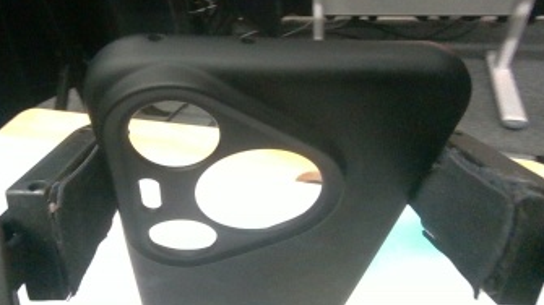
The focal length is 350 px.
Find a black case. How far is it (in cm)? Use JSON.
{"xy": [354, 104], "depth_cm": 6.9}
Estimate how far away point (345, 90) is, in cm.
6.8
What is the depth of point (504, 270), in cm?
6.6
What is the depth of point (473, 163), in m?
0.073
